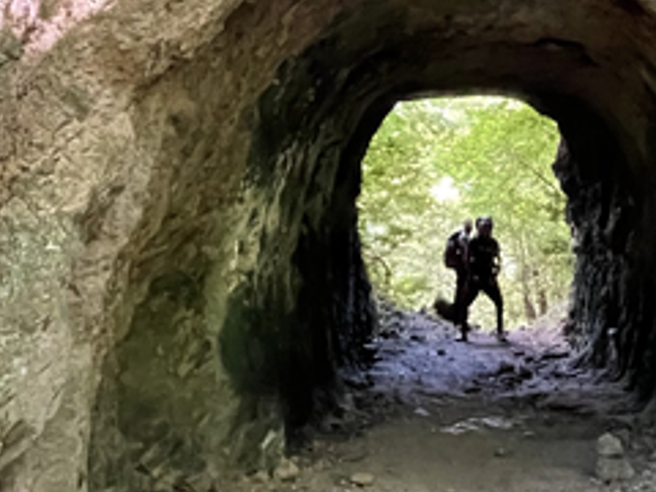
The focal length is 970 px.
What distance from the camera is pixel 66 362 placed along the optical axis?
4131 mm

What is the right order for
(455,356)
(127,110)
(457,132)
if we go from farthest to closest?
(457,132) > (455,356) > (127,110)

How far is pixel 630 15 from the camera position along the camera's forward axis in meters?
5.65

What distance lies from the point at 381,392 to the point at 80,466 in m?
4.66

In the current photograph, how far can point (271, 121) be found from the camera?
5.92 m

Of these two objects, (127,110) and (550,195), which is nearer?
(127,110)

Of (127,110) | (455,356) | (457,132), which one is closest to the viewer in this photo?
(127,110)

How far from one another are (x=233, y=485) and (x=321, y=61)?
2514mm

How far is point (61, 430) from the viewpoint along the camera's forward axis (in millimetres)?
4126

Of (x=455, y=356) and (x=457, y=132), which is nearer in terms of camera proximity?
(x=455, y=356)

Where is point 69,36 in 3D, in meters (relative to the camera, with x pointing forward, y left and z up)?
(3.97, 0.99, 0.83)

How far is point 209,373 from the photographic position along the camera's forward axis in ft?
18.0

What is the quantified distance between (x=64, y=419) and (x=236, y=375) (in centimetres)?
173

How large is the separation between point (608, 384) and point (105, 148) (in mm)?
6025

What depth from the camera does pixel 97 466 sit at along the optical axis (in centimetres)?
450

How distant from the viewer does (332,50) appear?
6.13 metres

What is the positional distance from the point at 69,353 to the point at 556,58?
518cm

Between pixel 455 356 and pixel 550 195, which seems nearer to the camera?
pixel 455 356

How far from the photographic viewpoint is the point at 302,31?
5436 mm

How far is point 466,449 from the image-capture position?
6.76 metres

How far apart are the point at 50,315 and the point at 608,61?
185 inches

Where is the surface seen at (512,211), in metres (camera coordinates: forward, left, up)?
(17.52, -3.35, 0.61)

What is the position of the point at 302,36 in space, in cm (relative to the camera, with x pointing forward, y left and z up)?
(549, 14, 118)
